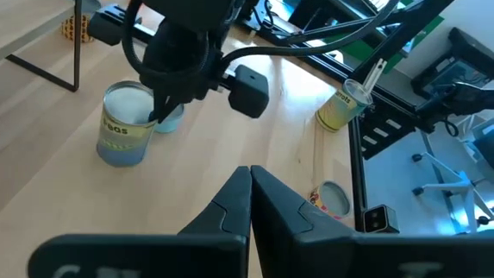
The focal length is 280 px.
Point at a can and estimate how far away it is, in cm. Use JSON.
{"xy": [127, 127], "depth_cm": 31.2}
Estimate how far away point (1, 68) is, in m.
0.39
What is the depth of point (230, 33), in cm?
69.6
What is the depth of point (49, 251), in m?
0.04
